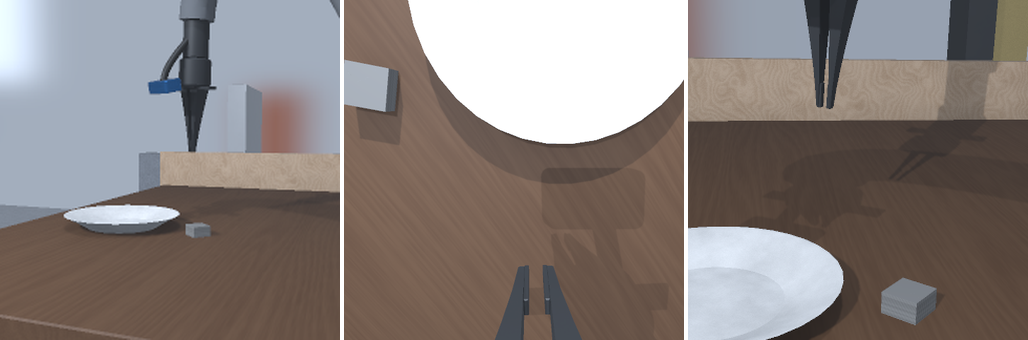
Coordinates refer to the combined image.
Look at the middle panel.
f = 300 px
- in-plane offset from the gripper axis to the block: left 12.0 cm; up 7.9 cm
- the block distance along gripper axis: 11.5 cm
